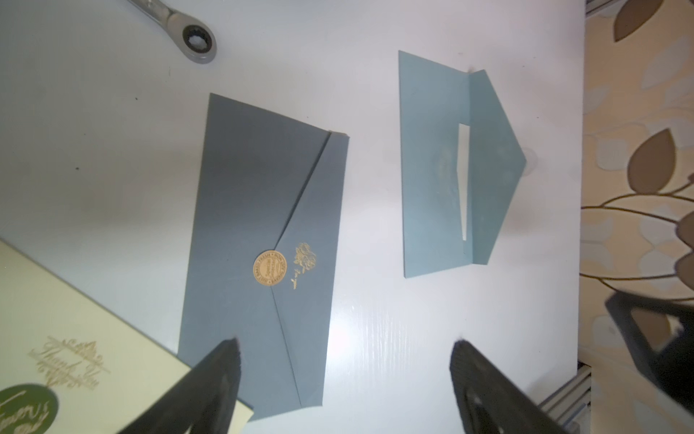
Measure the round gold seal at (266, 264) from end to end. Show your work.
Actual size ≈ 2.5 cm
Edge pixels: (258, 256), (281, 279)
Size in pixels = √((281 - 258)² + (279 - 256)²) = 33 px
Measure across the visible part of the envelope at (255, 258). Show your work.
Actual size ≈ 10.9 cm
Edge pixels: (190, 252), (334, 266)
Size in pixels = √((334 - 190)² + (266 - 252)²) = 145 px
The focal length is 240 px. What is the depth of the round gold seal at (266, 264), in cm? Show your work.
Distance from the camera = focal length · actual size / size in pixels = 240 · 2.5 / 33 = 18.2 cm
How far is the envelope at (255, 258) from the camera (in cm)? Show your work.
Distance from the camera = focal length · actual size / size in pixels = 240 · 10.9 / 145 = 18.0 cm
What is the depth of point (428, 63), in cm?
26.6
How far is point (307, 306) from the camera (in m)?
0.20
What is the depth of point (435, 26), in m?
0.27
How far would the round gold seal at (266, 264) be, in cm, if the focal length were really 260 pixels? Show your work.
Distance from the camera = focal length · actual size / size in pixels = 260 · 2.5 / 33 = 19.7 cm
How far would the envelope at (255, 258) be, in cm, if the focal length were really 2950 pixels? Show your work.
Distance from the camera = focal length · actual size / size in pixels = 2950 · 10.9 / 145 = 221.8 cm
